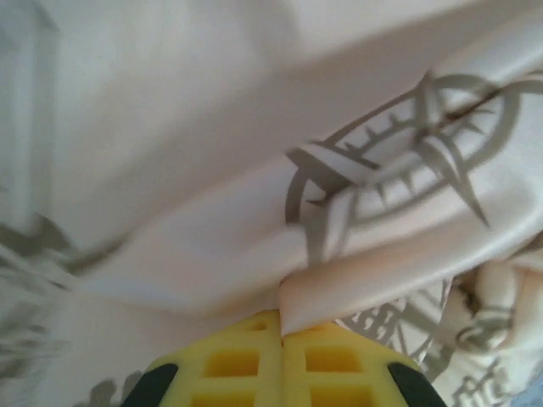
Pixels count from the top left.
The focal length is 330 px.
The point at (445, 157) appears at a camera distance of 3 in.
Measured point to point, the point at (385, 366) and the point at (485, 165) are 2 in apart.
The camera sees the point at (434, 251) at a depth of 3 in.
